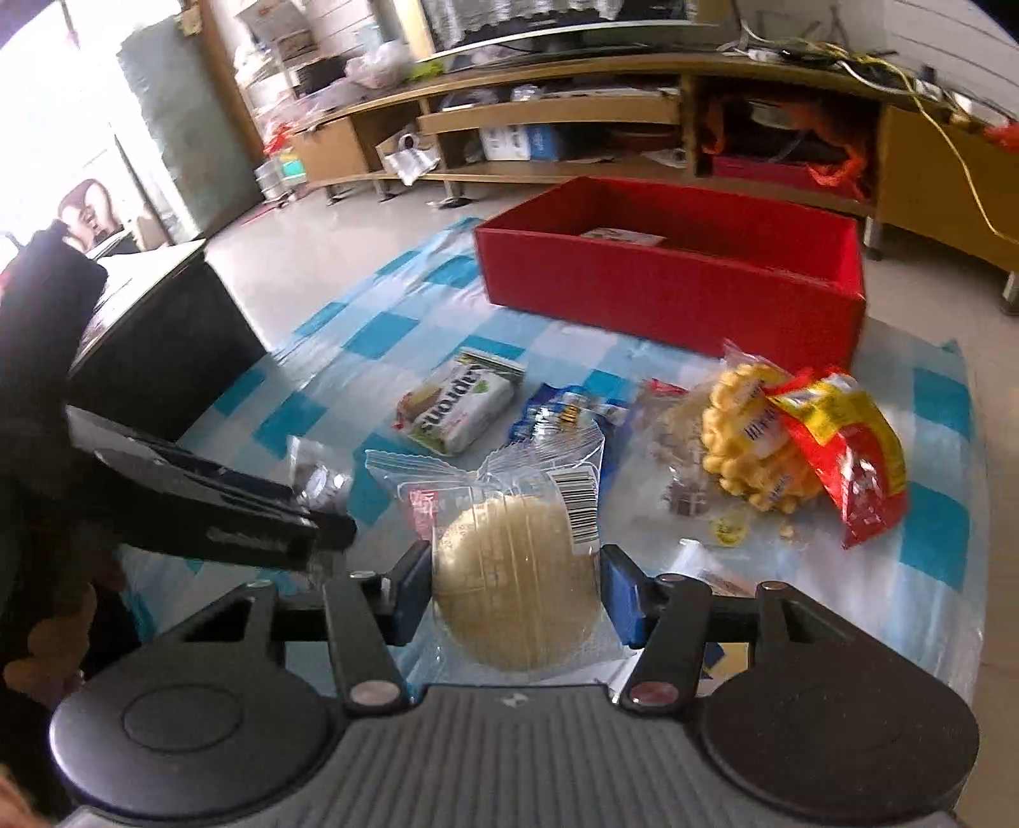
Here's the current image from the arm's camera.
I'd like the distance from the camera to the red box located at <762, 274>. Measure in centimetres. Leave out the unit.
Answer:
23.9
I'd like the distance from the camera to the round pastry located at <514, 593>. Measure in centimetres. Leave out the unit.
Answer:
12.3
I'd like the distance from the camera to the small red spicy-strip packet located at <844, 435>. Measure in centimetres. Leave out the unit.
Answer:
18.4
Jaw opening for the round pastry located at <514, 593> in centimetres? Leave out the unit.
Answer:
4.0
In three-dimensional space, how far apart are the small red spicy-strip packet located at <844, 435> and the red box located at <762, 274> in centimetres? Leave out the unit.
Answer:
10.9
